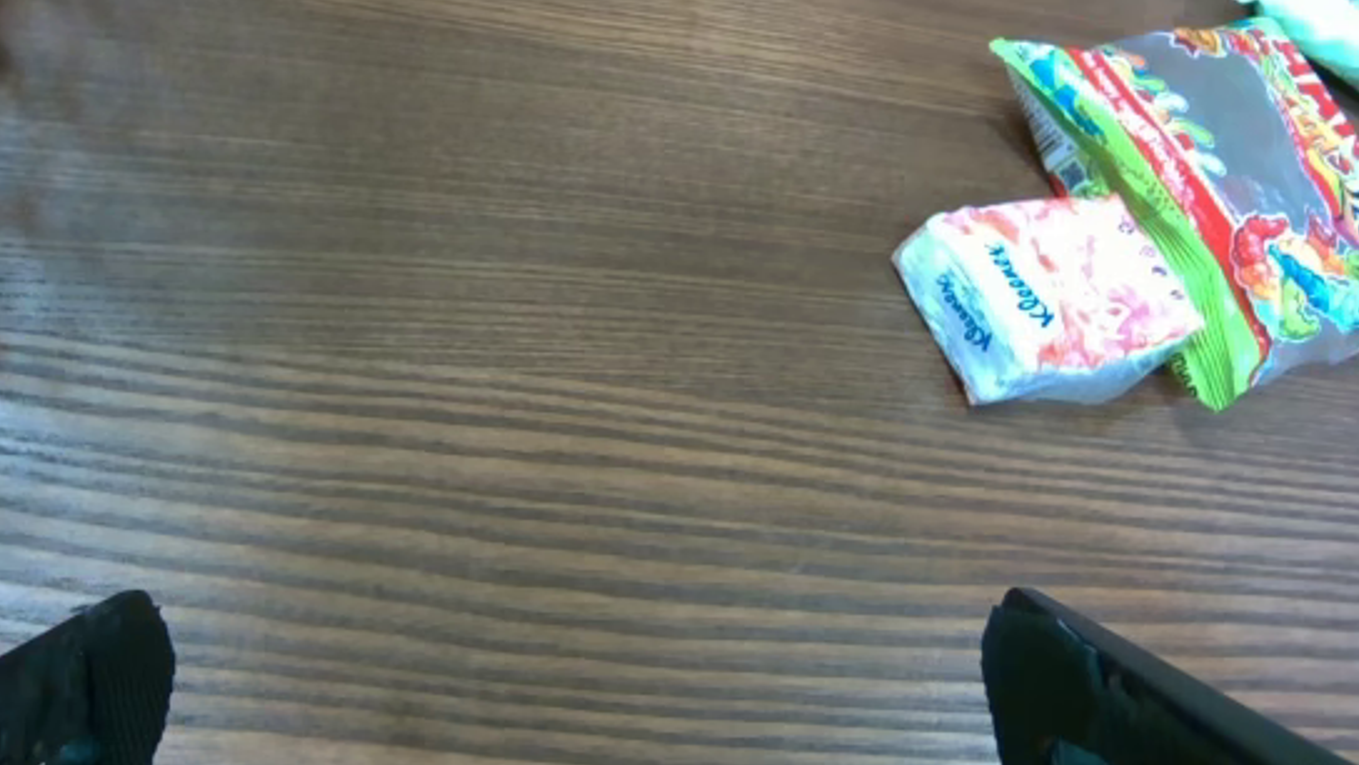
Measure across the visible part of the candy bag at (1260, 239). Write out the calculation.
Actual span: about 12.2 cm
Edge pixels: (1130, 38), (1338, 359)
Span in pixels = sqrt((1338 - 1130)^2 + (359 - 38)^2) = 382 px
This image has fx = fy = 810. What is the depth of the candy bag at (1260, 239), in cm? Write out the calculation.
Distance from the camera = focal length * actual span / span in pixels = 810 * 12.2 / 382 = 25.9 cm
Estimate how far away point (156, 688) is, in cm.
9.3
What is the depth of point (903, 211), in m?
0.270
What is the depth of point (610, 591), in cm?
20.0
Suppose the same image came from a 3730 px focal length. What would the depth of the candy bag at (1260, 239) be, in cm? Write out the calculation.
Distance from the camera = focal length * actual span / span in pixels = 3730 * 12.2 / 382 = 119.1 cm
